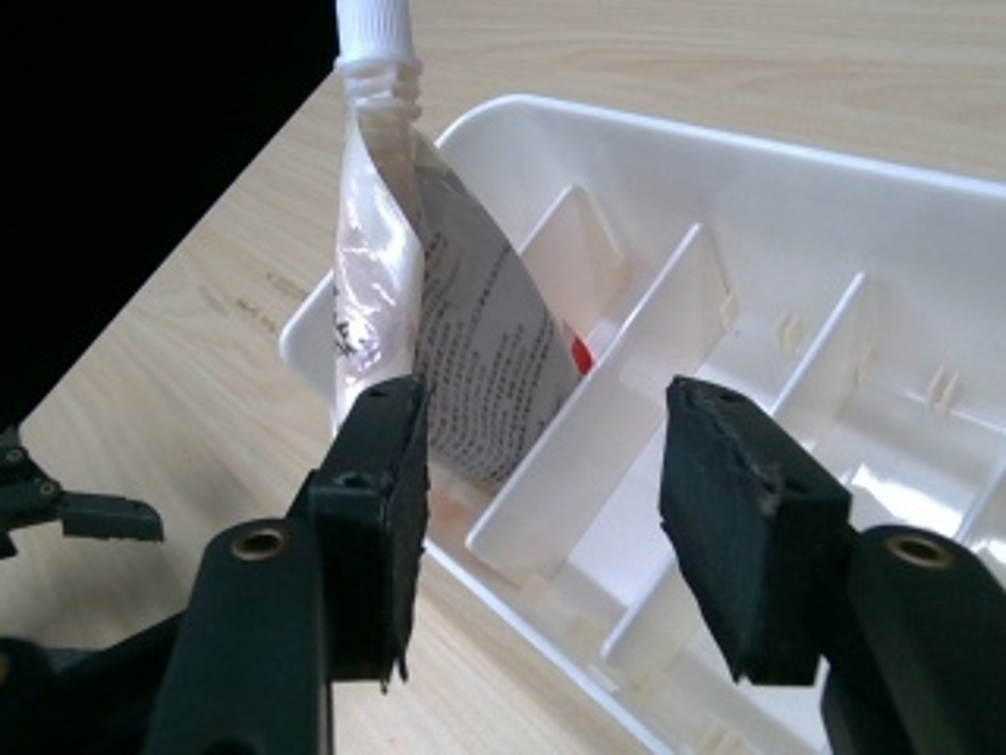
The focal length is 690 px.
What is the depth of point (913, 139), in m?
0.264
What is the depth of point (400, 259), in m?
0.138
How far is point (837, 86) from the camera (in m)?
0.293
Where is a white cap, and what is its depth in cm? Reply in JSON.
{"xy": [385, 39], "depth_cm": 15.0}
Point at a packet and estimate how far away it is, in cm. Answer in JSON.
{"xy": [441, 313], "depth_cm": 18.5}
